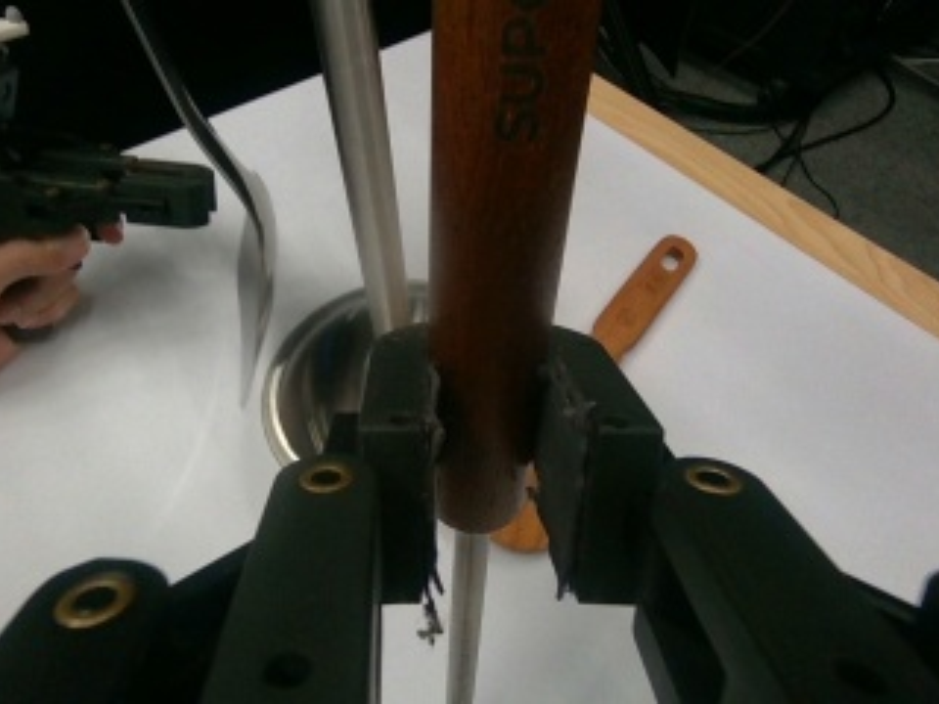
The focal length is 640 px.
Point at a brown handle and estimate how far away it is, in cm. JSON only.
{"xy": [512, 48], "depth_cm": 6.7}
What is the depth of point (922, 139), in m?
1.403
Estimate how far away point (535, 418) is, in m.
0.096
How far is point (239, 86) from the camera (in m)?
1.385
